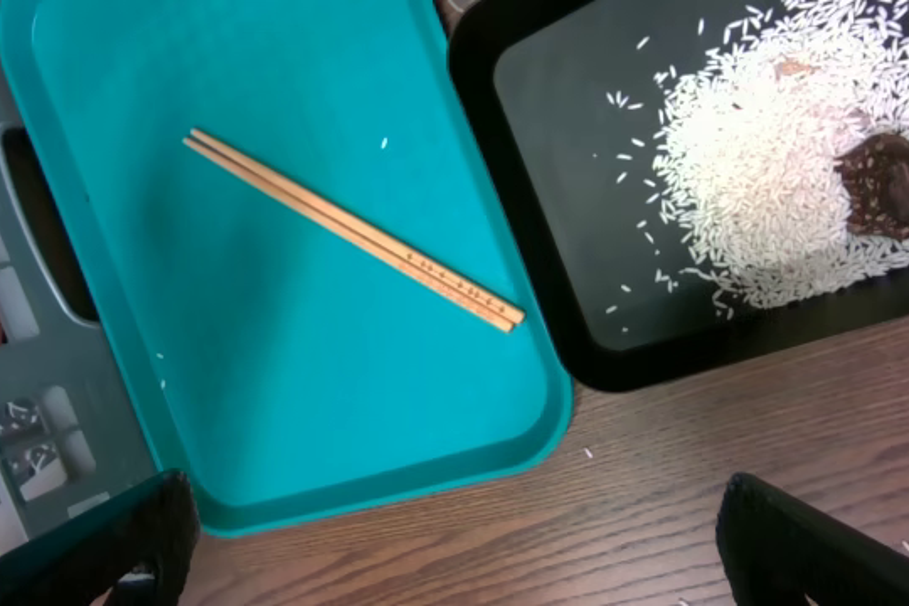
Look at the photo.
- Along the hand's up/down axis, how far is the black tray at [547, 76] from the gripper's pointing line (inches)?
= up: 2.4
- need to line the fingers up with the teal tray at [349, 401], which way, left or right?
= left
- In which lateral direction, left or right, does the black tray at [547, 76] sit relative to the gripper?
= right
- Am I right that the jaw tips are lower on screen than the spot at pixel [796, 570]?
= no
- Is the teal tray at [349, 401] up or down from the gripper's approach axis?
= down
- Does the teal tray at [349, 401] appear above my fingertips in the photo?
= yes
